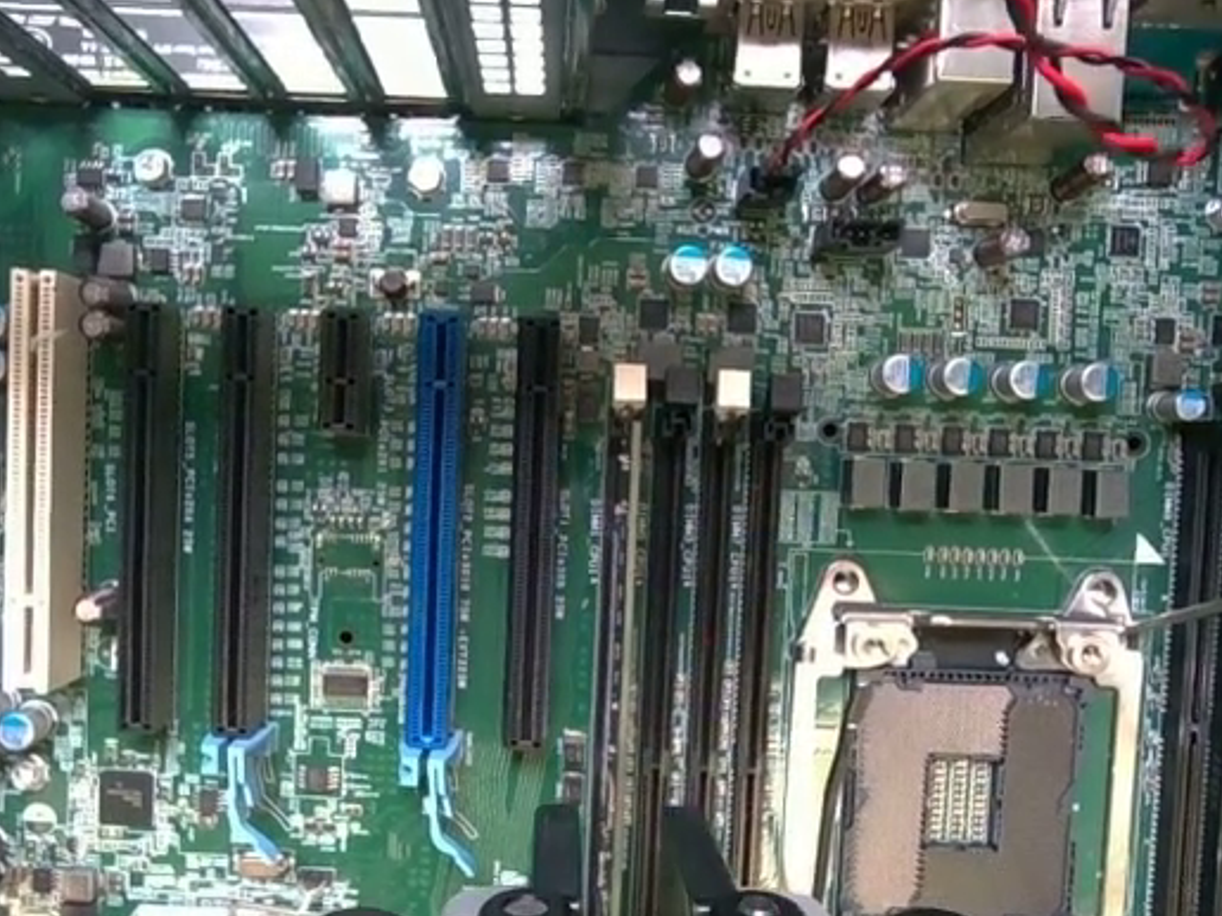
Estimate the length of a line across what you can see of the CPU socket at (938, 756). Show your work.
Real size ≈ 7.5 cm
Edges: (797, 746), (1135, 771)
Size in the image = √((1135 − 797)² + (771 − 746)²) = 339 px
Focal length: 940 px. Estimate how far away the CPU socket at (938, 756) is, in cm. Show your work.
Distance = focal length × real size / size in the image = 940 × 7.5 / 339 = 20.8 cm
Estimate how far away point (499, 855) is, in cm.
20.5
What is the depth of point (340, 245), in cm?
20.0
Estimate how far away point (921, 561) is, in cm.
20.2
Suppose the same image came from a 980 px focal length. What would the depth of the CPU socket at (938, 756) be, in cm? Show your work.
Distance = focal length × real size / size in the image = 980 × 7.5 / 339 = 21.7 cm
